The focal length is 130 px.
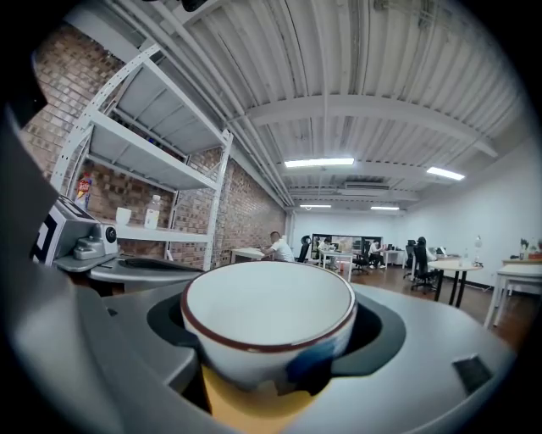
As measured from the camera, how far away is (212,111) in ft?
4.482

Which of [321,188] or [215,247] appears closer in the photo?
[215,247]

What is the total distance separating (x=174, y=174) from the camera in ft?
2.211

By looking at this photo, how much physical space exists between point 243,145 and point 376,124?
208.6 centimetres

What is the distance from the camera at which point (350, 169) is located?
7.885 ft

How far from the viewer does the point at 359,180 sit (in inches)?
121.01

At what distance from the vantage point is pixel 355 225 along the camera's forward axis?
4152 millimetres

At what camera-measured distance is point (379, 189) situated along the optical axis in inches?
107.02

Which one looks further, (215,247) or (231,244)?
(231,244)

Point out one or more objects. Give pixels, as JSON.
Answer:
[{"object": "white bowl", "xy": [267, 318]}]

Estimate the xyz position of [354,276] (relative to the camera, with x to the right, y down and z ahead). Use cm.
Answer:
(227.1, 163.7, 294.1)

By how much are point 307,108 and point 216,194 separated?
141.7cm

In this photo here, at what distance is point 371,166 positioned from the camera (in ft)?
7.356

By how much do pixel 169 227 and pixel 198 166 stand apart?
2.520 ft

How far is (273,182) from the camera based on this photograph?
125.22 inches

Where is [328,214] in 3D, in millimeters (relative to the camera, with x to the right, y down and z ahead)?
(2112, -65, 4496)

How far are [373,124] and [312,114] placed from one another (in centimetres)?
107.7

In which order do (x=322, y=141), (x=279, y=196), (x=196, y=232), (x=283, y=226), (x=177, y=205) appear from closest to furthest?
(x=177, y=205)
(x=196, y=232)
(x=322, y=141)
(x=279, y=196)
(x=283, y=226)
